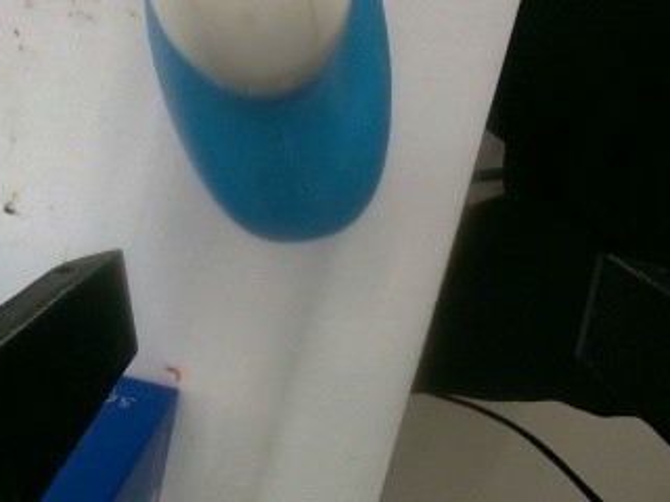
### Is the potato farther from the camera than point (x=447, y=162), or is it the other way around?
The camera can't see the potato from here.

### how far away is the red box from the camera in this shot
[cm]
I can't see the red box here.

